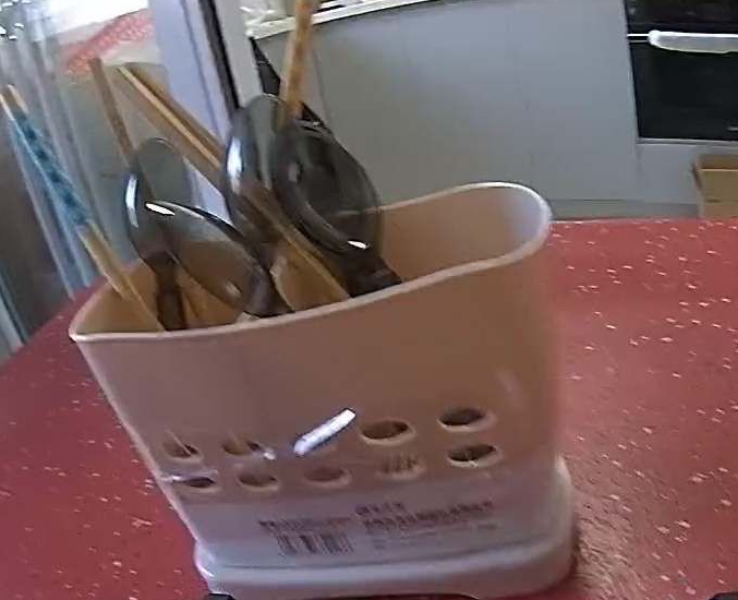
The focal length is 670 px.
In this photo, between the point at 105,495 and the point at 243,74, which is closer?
the point at 105,495

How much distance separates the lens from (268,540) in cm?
23.1

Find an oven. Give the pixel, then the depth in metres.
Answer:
(723,66), 1.543 metres

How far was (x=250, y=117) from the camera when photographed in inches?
8.83

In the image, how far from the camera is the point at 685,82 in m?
1.621

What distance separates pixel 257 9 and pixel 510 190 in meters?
2.324

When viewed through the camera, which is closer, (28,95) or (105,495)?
(105,495)

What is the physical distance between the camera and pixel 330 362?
0.185m

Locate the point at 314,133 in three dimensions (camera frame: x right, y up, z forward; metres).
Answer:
(-0.020, 0.059, 0.233)

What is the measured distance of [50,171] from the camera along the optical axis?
0.239 metres

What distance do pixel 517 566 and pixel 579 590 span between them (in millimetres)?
27

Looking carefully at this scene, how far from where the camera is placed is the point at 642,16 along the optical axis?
160.1 cm

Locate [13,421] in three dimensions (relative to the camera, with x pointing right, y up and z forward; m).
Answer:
(-0.285, -0.082, 0.474)

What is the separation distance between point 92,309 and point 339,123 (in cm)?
209.2

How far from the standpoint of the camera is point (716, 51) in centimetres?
151.2

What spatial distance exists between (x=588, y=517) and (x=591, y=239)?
11.75 inches

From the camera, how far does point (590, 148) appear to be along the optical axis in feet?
6.089

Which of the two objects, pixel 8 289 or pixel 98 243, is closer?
pixel 98 243
